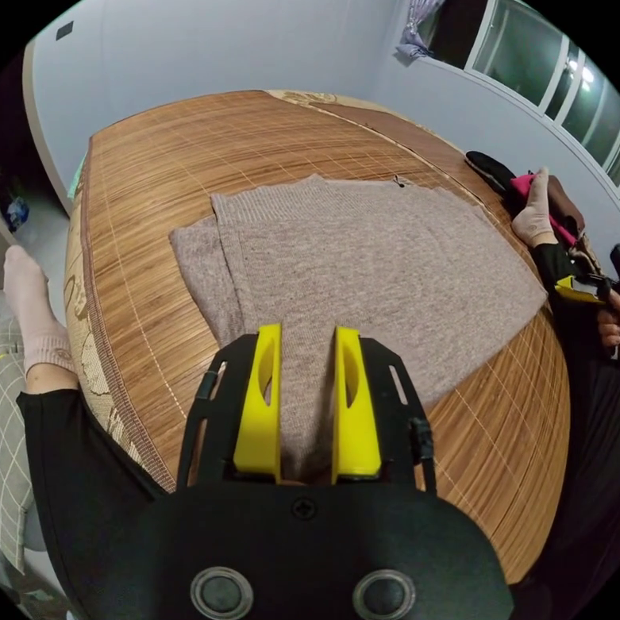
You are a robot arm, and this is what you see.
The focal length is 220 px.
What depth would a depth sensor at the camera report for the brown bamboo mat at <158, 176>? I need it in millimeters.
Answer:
343
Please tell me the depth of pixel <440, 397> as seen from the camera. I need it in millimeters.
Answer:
211
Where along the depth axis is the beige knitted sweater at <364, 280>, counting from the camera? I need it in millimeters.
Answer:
254
